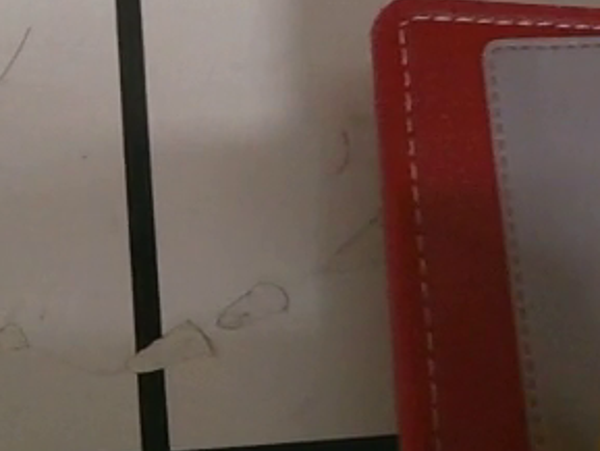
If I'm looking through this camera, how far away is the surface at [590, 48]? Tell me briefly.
Close to 11.7 centimeters.

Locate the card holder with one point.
[447, 312]

